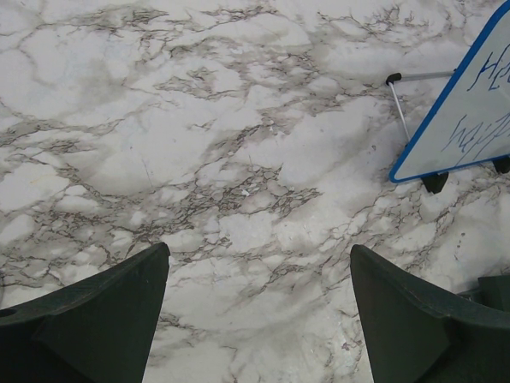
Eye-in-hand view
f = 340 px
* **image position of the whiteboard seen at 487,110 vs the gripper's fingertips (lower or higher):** higher
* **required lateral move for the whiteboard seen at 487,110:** right
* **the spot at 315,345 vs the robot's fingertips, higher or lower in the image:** lower
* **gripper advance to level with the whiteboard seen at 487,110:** 0.23 m
